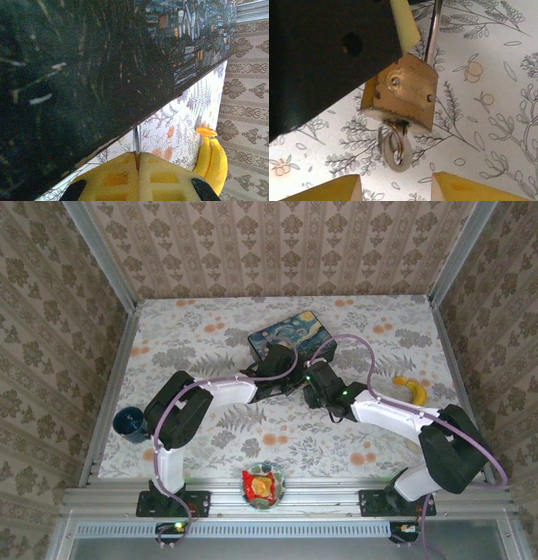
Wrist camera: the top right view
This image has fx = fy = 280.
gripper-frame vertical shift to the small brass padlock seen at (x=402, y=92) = Up 1.0 inches
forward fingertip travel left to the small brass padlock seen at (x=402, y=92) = 0.8 inches
